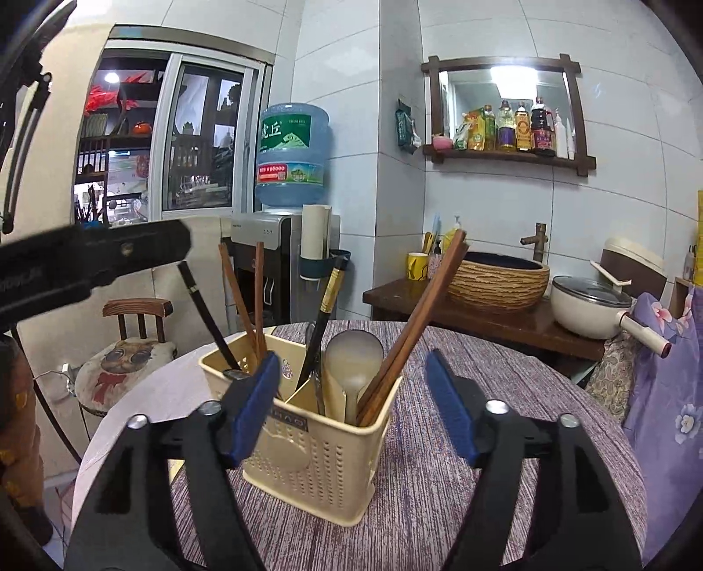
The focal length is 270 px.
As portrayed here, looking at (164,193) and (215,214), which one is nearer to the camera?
(164,193)

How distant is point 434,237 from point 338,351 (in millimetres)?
1014

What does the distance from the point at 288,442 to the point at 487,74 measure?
1390 mm

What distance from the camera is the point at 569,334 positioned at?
54.4 cm

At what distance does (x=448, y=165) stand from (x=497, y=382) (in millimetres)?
977

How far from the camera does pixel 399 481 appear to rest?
0.226 m

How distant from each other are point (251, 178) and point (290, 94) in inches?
18.37

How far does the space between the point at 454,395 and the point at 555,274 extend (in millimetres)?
1100

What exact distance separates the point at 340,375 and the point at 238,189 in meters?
1.025

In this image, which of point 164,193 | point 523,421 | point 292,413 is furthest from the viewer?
point 164,193

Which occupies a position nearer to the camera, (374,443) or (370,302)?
(374,443)

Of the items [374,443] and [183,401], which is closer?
[374,443]

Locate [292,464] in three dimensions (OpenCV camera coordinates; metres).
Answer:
(-0.043, 0.131, 0.162)

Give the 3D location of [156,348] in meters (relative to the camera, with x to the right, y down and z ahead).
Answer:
(-0.559, 0.185, 0.607)

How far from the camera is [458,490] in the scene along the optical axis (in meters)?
0.204

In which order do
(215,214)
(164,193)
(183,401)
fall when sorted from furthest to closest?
(215,214) > (164,193) > (183,401)

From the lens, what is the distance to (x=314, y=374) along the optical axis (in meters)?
0.201

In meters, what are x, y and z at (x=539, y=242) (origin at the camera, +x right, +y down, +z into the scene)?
(0.690, -0.152, 0.817)

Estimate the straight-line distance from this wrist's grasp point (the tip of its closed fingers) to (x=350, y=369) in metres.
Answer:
0.071

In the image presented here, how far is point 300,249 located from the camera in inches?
33.14

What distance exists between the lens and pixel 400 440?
28.6 cm

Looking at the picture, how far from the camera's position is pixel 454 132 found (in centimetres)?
100.7

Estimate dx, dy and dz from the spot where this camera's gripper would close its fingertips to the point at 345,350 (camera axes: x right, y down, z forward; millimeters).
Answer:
(-6, 13, 71)

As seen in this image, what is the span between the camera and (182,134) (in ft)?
2.516

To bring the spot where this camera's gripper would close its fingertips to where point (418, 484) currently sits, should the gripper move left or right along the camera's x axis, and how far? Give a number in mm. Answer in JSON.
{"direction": "right", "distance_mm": 69}

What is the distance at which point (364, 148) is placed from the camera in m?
0.860

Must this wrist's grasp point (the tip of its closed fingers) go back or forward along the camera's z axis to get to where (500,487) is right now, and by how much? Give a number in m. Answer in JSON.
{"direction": "back", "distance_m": 0.088}
